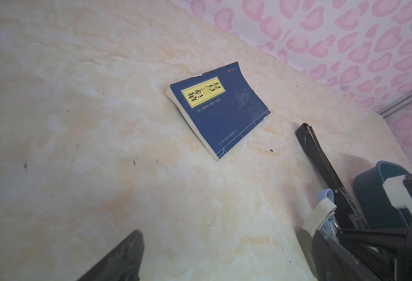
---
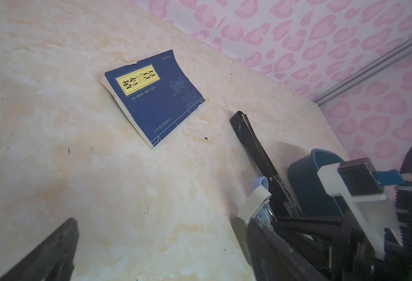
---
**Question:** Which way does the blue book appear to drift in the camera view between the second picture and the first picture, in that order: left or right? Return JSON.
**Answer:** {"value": "right"}

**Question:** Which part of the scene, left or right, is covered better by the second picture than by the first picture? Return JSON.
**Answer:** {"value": "right"}

